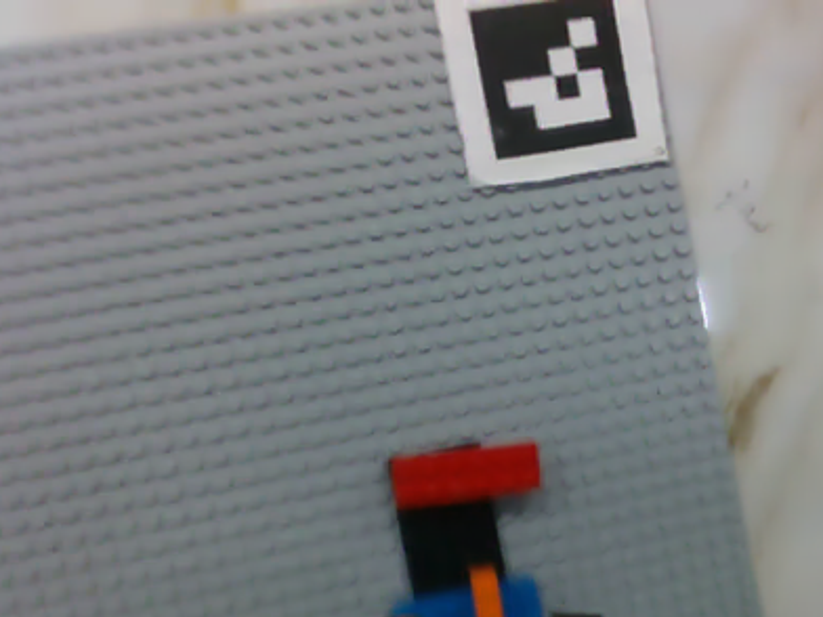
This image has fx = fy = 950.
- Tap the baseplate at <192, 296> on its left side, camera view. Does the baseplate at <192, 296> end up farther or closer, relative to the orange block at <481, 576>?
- closer
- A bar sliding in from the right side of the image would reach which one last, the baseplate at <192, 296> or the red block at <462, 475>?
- the baseplate
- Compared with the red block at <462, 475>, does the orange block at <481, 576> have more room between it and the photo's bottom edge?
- no
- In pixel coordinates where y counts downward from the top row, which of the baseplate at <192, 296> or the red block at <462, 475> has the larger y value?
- the red block
